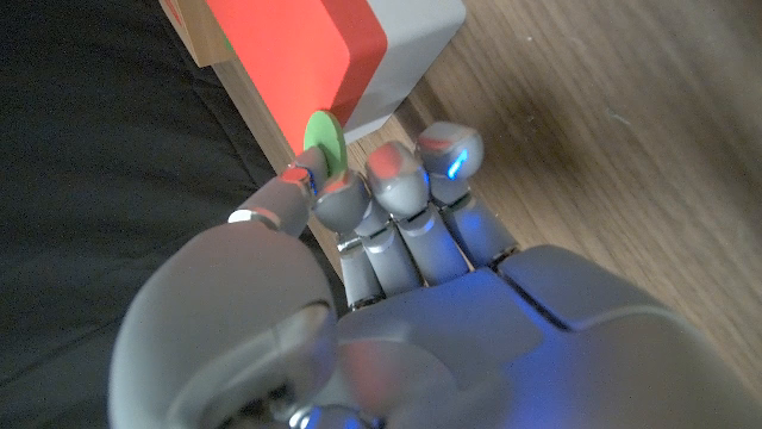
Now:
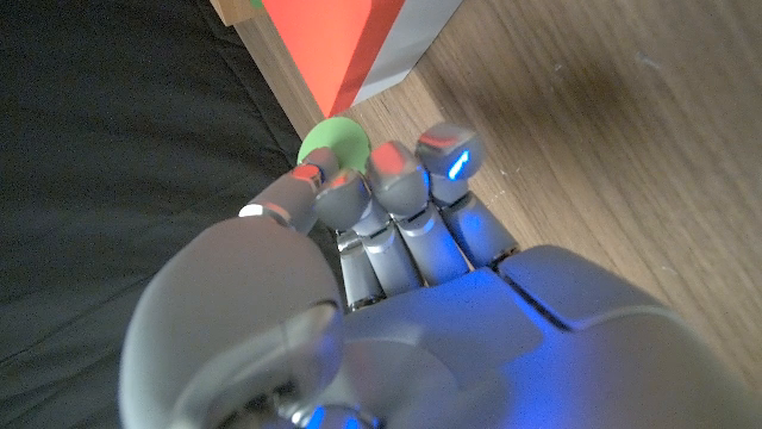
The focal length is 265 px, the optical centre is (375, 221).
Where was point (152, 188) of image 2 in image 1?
[112, 230]
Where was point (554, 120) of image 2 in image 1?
[530, 168]
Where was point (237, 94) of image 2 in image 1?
[212, 132]
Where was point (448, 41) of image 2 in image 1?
[423, 90]
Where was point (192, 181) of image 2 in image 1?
[158, 221]
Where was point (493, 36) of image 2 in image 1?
[466, 87]
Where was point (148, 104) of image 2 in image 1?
[114, 141]
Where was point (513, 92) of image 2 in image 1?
[488, 140]
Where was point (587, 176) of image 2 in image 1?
[567, 224]
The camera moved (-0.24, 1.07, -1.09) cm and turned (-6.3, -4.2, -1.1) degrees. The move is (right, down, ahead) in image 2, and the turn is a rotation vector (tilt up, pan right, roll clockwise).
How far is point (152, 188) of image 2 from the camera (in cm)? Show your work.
Same point in image 1: (112, 230)
Lens distortion: small
Without the rotation = (112, 230) rotated by (6.3, 4.2, 1.1) degrees = (147, 197)
Disparity in y = 197 - 188 = 9 px, too small to triangulate
Estimated depth ≈ 58.0 cm
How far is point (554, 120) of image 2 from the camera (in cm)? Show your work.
Same point in image 1: (530, 168)
Lens distortion: small, but non-square pixels can throw off triangulation
Estimated depth ≈ 14.8 cm
